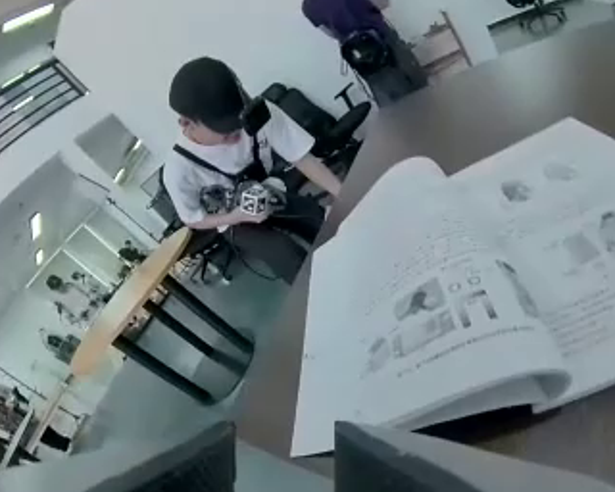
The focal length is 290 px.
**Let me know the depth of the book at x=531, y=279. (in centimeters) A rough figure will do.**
18 cm

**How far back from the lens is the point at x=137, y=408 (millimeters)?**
2046 mm

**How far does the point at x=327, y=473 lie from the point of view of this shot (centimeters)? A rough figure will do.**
16 cm

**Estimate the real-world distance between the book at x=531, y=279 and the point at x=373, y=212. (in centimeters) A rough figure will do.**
17 cm

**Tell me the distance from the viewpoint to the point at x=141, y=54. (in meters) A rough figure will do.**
2.74 m

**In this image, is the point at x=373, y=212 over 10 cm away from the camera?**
Yep

